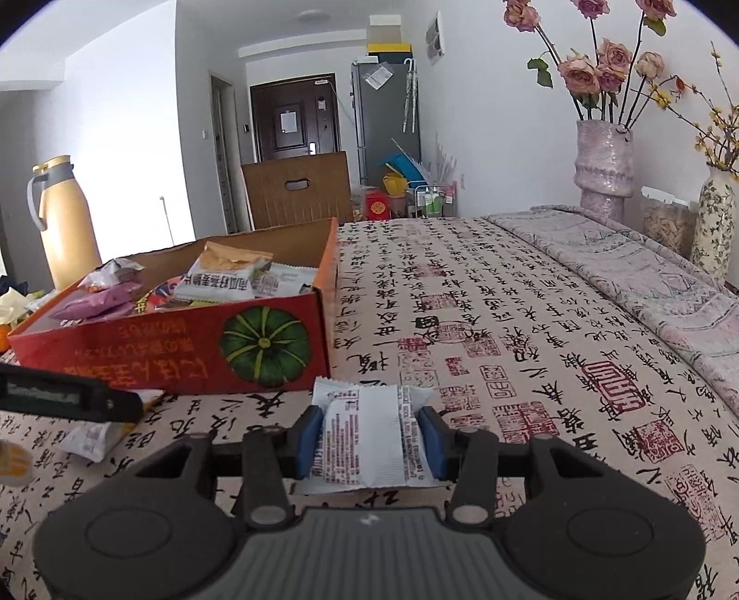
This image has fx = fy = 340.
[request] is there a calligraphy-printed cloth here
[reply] yep
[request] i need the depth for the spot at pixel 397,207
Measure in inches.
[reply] 87
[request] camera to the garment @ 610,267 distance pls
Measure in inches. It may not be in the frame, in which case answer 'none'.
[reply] none
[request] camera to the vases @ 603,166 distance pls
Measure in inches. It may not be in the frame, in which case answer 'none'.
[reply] 19
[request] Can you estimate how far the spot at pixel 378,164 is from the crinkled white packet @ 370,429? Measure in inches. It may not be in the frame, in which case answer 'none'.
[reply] 122
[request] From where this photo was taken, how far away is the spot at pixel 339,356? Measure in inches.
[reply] 10
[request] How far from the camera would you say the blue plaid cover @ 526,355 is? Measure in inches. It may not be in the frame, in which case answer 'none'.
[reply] none
